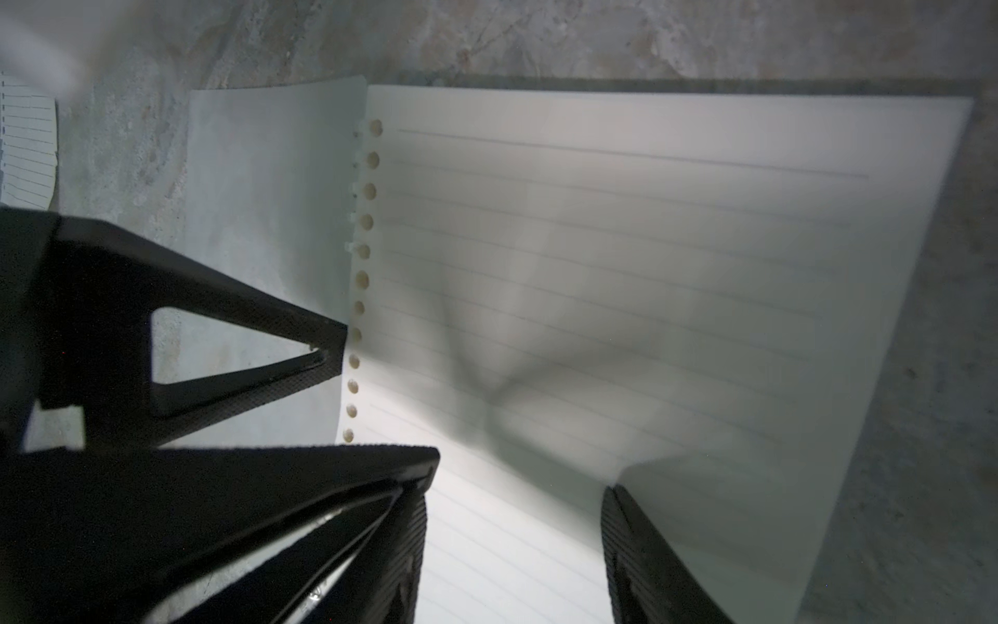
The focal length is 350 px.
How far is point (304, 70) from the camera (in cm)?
14.9
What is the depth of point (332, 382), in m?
0.154
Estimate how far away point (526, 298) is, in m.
0.112
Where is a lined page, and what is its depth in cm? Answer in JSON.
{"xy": [632, 269], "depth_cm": 9.8}
